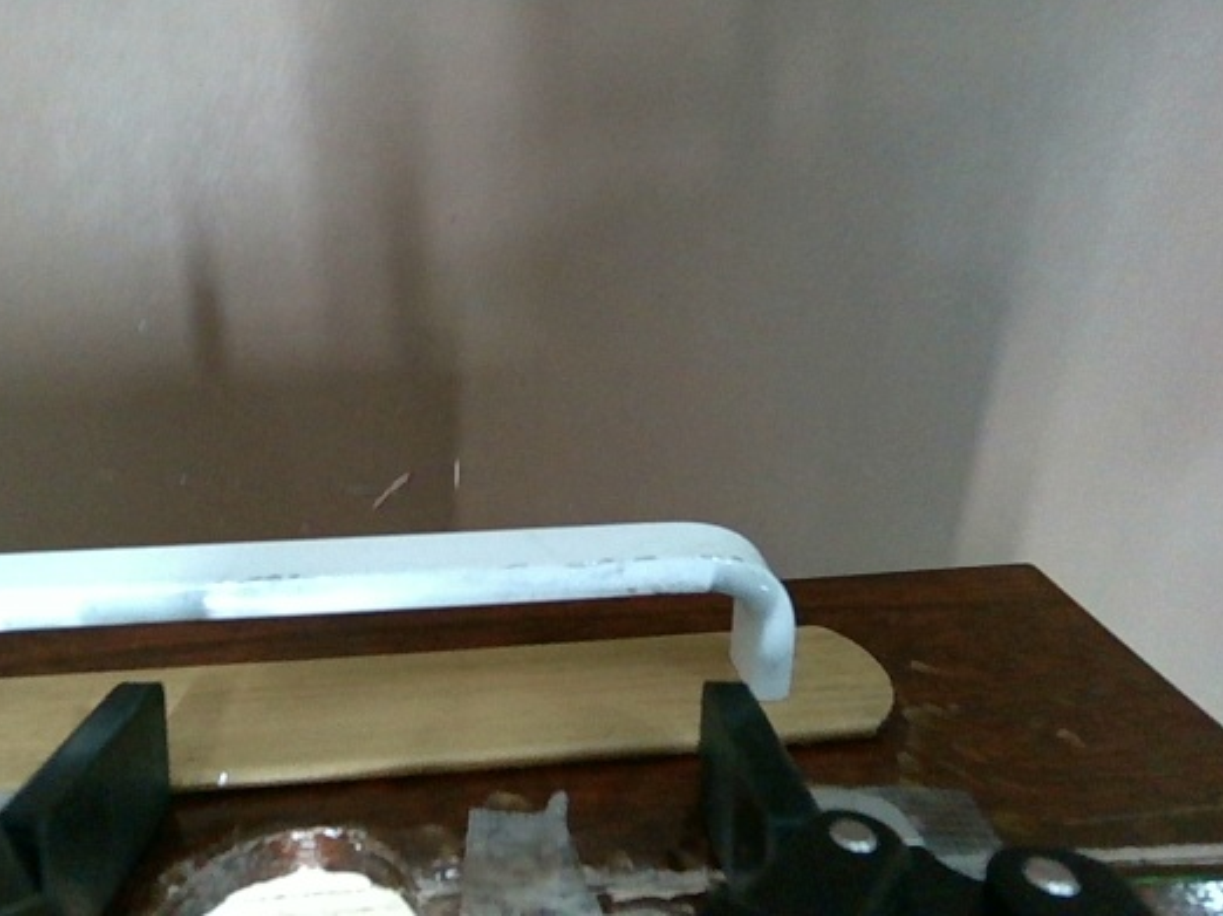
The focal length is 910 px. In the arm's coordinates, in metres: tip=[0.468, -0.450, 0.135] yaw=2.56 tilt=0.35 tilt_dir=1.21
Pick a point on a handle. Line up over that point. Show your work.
Handle: pixel (671, 558)
Going straight down, the gripper lands at: (437, 706)
Gap right in the picture: about 0.042 m
Gap up in the picture: about 0.030 m
Picture right, in the arm's axes = (cos(yaw), sin(yaw)) = (cos(2.56), sin(2.56)) = (-0.836, 0.549)
Picture up, in the arm's axes = (-sin(yaw), cos(yaw)) = (-0.549, -0.836)
Move = gap right * picture right + gap up * picture up = 0.042 * (-0.836, 0.549) + 0.030 * (-0.549, -0.836) = (-0.052, -0.002) m
New position = tip + move = (0.468, -0.450) + (-0.052, -0.002) = (0.416, -0.452) m
Distance to move = sqrt((-0.052)^2 + (-0.002)^2) = 0.052 m
Lined up before the move (within 0.02 m)? 0.052 >= 0.02, so no
